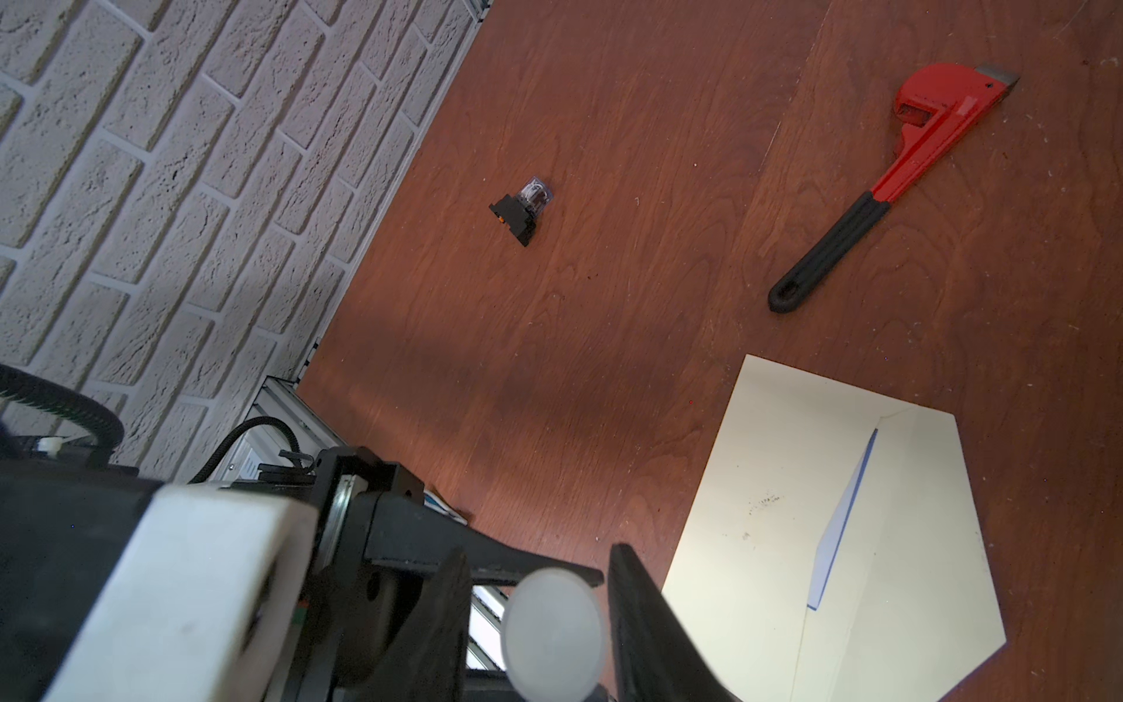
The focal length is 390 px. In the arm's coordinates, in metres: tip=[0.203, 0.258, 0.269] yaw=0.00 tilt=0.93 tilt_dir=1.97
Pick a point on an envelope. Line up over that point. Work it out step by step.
Envelope: pixel (790, 516)
Spot straight below the gripper: (549, 562)
Gap right in the picture ≈ 0.073 m
Gap up in the picture ≈ 0.003 m
Picture right, in the arm's axes = (cos(yaw), sin(yaw)) = (cos(0.00), sin(0.00)) = (1.000, 0.000)
Picture up, in the arm's axes = (-sin(yaw), cos(yaw)) = (0.000, 1.000)
Move = gap right * picture right + gap up * picture up = 0.073 * (1.000, 0.000) + 0.003 * (0.000, 1.000) = (0.073, 0.003) m
Target = tip + move = (0.203, 0.258) + (0.073, 0.003) = (0.276, 0.261) m
Length of the move = sqrt(0.073^2 + 0.003^2) = 0.073 m
Lined up already (within 0.02 m)? 0.073 >= 0.02, so no
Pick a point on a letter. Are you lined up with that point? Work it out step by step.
Letter: pixel (841, 522)
Spot straight below the gripper: (549, 562)
Gap right in the picture ≈ 0.103 m
Gap up in the picture ≈ 0.000 m
Picture right, in the arm's axes = (cos(yaw), sin(yaw)) = (cos(0.00), sin(0.00)) = (1.000, 0.000)
Picture up, in the arm's axes = (-sin(yaw), cos(yaw)) = (0.000, 1.000)
Move = gap right * picture right + gap up * picture up = 0.103 * (1.000, 0.000) + 0.000 * (0.000, 1.000) = (0.103, 0.000) m
Target = tip + move = (0.203, 0.258) + (0.103, 0.000) = (0.306, 0.258) m
Length of the move = sqrt(0.103^2 + 0.000^2) = 0.103 m
Lined up (within 0.02 m)? 0.103 >= 0.02, so no
